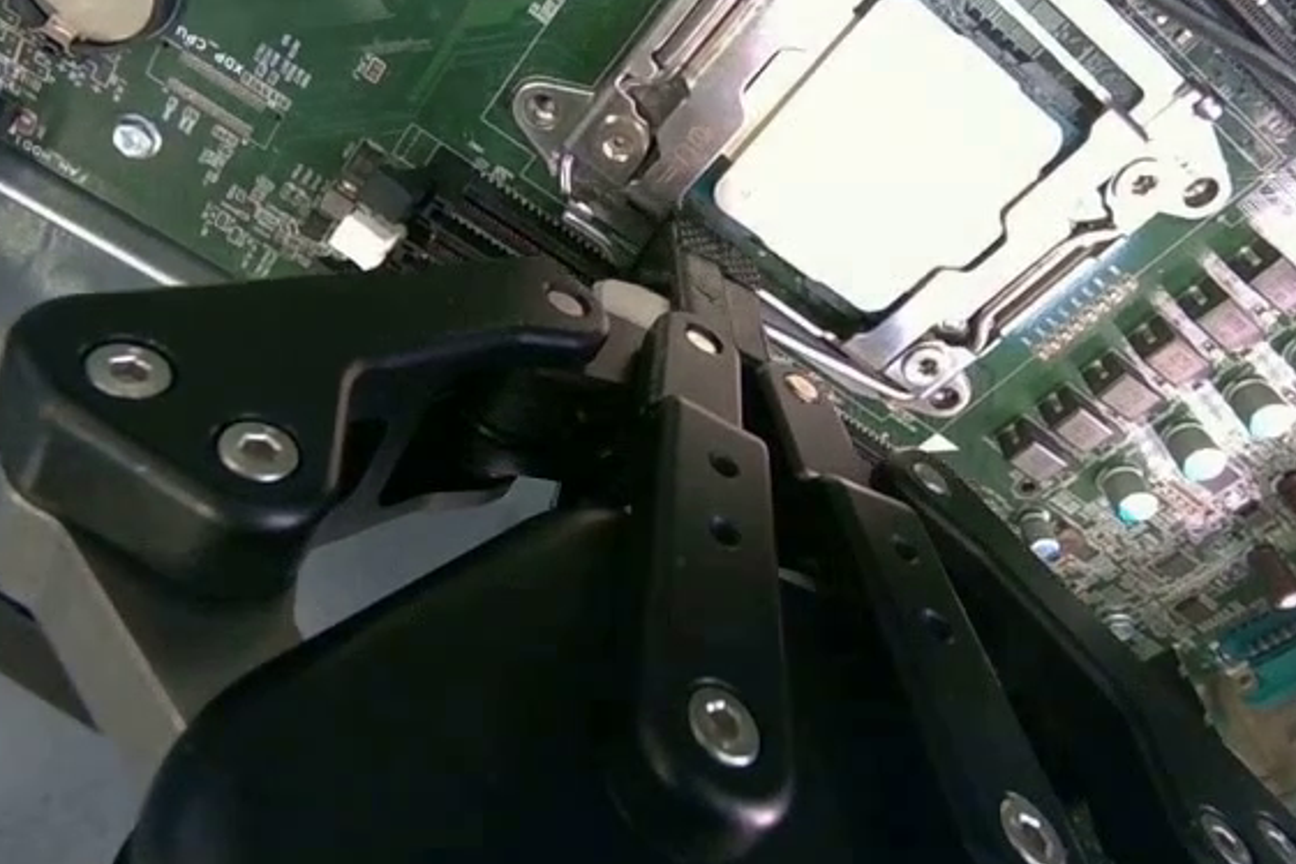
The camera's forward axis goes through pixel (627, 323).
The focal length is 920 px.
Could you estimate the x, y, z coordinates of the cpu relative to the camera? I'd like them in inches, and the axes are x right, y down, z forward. (1.6, -1.0, 5.7)
